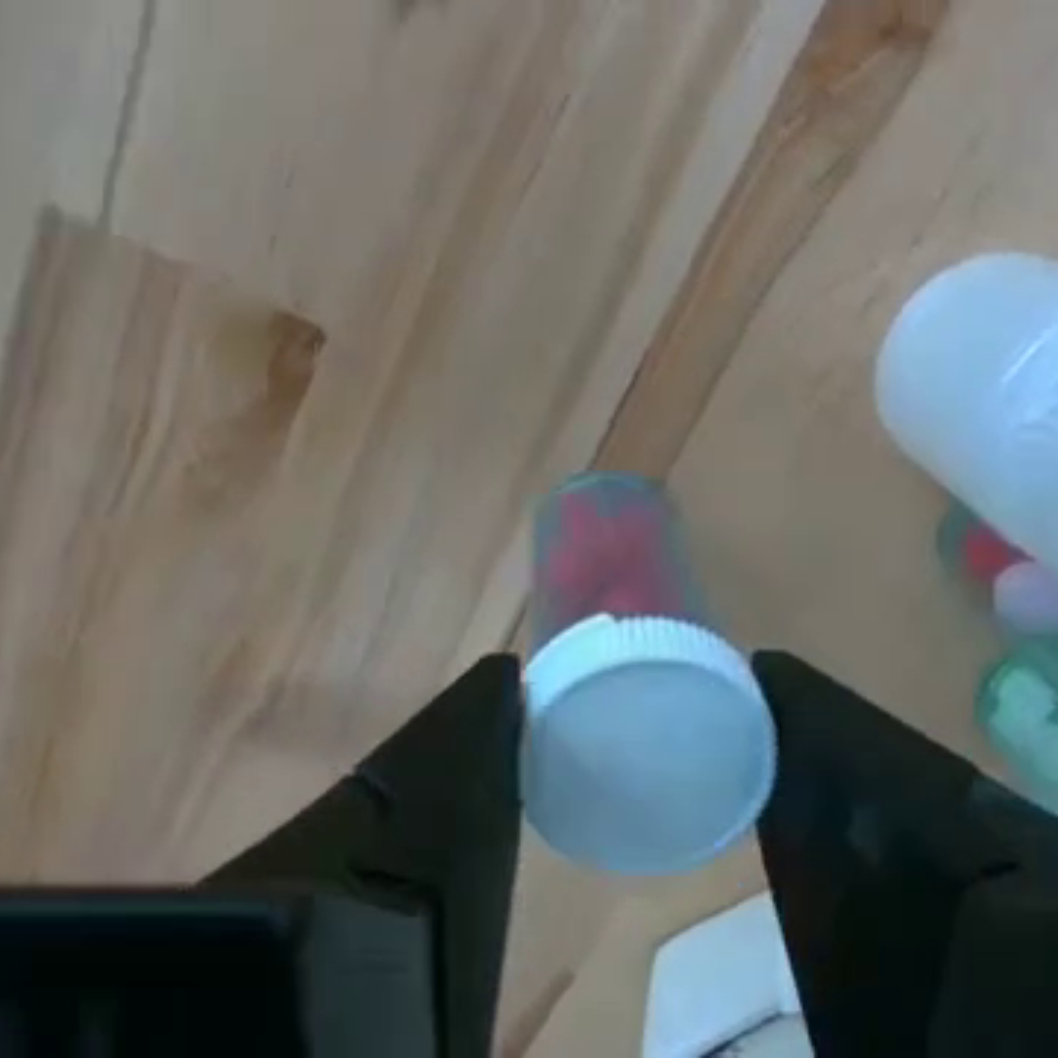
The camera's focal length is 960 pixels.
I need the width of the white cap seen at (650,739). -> 2.4 cm
